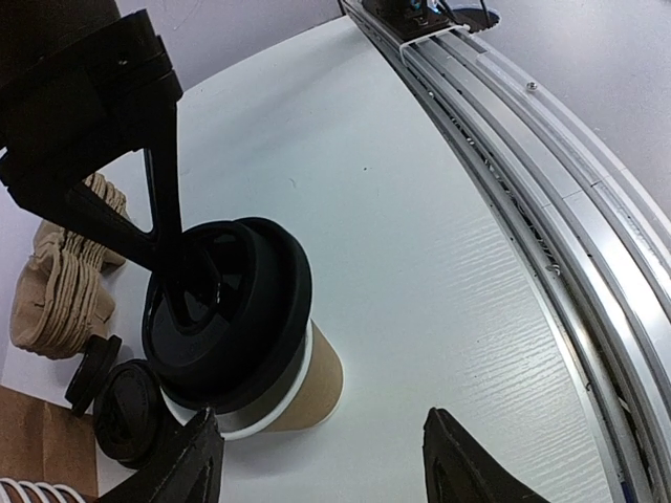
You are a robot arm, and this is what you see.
**To slide the black lid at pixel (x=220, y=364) away from the centre of the photo, which side of it should you push on, left or right?**
right

**Where should a robot be, right or left of the black lid, to pull it away from the side edge of the picture it's nearest?**
right

**Right or left: which direction should I push the brown paper bag at pixel (x=47, y=445) to close its gap with the photo's centre line?**
right

